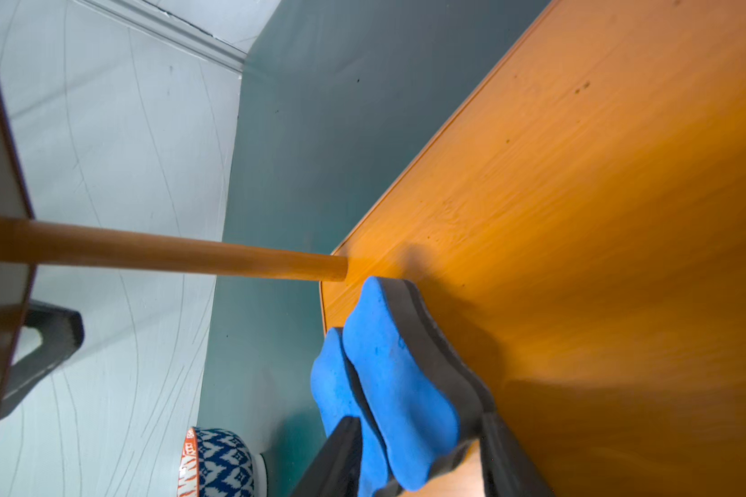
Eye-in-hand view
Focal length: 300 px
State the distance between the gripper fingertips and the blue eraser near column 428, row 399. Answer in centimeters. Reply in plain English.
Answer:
Straight-line range from the fingertips to the blue eraser near column 428, row 399: 1.2 cm.
